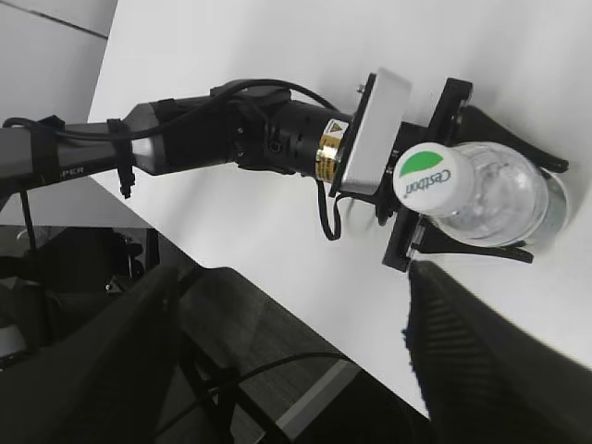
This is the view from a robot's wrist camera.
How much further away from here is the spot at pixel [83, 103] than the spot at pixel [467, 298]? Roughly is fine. ~91 cm
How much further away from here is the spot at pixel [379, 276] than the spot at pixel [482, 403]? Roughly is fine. ~33 cm
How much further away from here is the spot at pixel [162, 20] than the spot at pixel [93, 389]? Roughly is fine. ~60 cm
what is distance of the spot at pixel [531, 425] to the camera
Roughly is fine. ~6 cm
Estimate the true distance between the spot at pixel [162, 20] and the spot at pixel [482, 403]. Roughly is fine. ~70 cm
